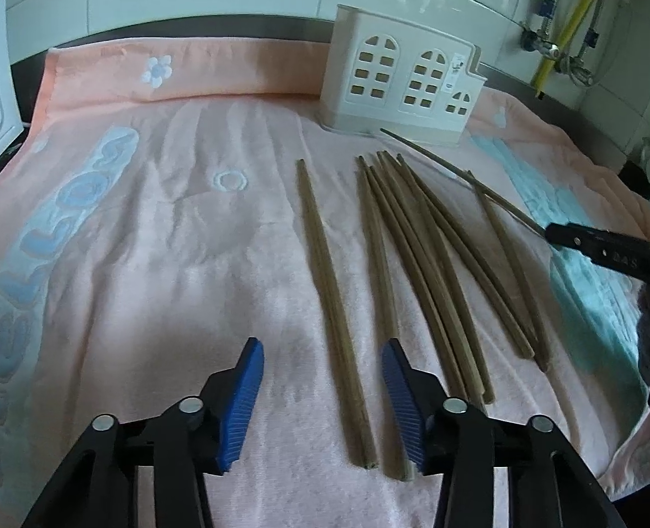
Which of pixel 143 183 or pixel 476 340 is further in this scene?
pixel 143 183

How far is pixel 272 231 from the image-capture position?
200mm

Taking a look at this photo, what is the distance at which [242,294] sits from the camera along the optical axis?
164 mm

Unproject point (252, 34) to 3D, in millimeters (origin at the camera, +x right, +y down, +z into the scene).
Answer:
(-92, -295, 308)

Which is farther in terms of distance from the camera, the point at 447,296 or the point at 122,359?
the point at 447,296

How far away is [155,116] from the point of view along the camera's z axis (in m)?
0.291

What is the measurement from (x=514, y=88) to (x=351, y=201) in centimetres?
47.2

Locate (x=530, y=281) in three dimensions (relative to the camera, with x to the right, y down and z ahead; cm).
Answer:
(17.3, 1.4, 21.8)

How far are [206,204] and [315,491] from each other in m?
0.190

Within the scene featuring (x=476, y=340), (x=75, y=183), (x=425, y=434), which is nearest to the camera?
(x=425, y=434)

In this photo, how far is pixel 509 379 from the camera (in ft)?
0.512

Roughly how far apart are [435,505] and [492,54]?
2.024 feet

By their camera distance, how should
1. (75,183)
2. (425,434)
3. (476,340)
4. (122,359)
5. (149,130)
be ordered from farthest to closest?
(149,130) > (75,183) > (476,340) > (122,359) > (425,434)

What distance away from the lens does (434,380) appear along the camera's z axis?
87 millimetres

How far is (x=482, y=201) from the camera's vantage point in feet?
0.918

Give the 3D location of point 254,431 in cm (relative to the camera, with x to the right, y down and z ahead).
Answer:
(-3.1, 7.4, 11.9)

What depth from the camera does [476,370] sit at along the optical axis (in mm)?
155

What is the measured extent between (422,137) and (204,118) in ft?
0.838

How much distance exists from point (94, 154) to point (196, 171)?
134 mm

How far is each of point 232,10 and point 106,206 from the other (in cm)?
31.3

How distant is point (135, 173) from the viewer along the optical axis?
0.219 m

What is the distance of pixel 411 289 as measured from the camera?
0.188m

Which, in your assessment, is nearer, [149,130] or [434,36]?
[434,36]
